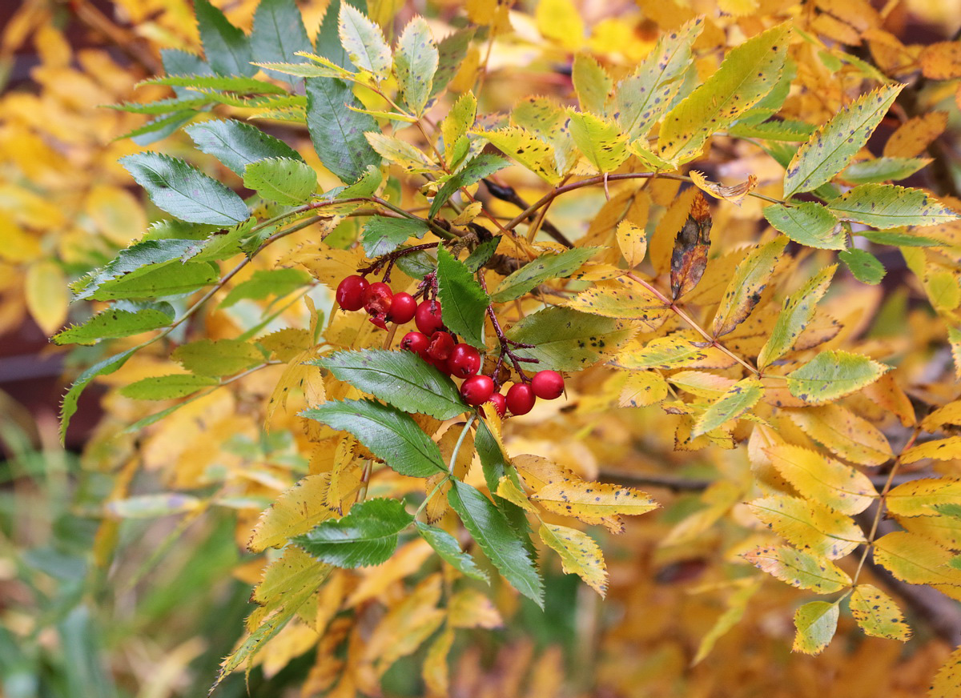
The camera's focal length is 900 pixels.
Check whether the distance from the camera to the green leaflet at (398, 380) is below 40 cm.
yes
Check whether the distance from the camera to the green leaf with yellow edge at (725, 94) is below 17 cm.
no
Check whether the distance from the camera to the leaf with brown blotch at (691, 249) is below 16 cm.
no
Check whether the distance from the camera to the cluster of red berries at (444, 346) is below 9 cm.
no
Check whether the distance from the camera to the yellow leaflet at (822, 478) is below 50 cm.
yes
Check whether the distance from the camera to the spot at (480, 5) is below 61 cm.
yes
